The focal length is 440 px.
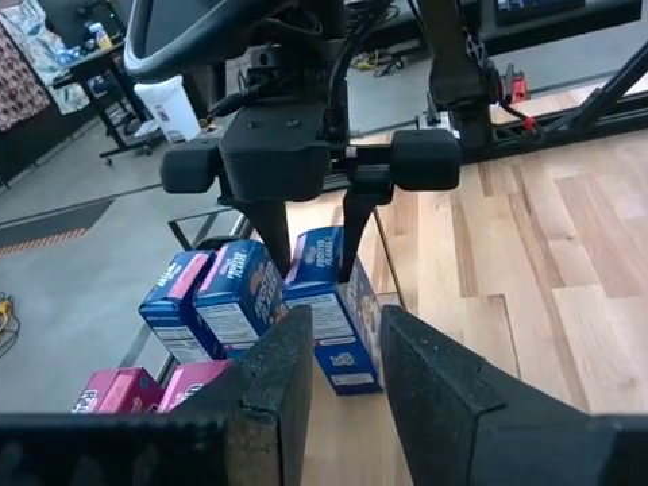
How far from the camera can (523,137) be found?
64.5cm

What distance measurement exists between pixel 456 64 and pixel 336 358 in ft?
1.367

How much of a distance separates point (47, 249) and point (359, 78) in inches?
118.92

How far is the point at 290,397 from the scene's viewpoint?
0.068m

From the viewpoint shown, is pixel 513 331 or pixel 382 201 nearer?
pixel 382 201

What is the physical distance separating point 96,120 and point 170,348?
669.3 cm

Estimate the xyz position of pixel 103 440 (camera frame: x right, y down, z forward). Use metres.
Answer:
(-0.018, 0.016, 0.035)

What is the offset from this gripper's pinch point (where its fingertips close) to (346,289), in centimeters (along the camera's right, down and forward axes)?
(0.9, 1.3, 20.1)

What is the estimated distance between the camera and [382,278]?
1.752 feet

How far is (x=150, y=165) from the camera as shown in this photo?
404.8 cm

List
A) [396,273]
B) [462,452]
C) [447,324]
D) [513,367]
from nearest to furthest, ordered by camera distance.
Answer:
1. [462,452]
2. [513,367]
3. [447,324]
4. [396,273]

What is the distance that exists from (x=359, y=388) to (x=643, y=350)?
235mm

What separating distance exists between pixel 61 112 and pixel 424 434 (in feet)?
22.231

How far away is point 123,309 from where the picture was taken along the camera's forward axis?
2.298m

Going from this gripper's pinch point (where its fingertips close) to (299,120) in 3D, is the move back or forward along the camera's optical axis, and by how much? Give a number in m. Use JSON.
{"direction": "forward", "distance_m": 0.108}

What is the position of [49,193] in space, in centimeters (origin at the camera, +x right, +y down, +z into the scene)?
(-282.8, -50.7, 436.3)

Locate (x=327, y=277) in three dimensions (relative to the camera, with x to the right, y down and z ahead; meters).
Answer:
(0.002, 0.023, 0.298)

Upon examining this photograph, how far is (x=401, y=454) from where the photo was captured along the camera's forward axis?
0.316m

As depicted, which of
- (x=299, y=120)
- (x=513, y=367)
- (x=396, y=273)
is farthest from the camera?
(x=396, y=273)

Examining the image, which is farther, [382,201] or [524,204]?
[524,204]

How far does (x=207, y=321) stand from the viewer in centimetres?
33.5

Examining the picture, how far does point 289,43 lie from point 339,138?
0.190 ft

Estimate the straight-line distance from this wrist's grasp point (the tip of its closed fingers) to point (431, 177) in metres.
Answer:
0.161

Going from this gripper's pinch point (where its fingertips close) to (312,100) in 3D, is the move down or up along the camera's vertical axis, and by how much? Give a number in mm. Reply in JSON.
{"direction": "up", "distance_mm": 95}

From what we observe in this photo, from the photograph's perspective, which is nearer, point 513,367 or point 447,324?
point 513,367

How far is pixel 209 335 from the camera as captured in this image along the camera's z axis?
35.7cm

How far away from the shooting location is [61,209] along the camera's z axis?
3.840 metres
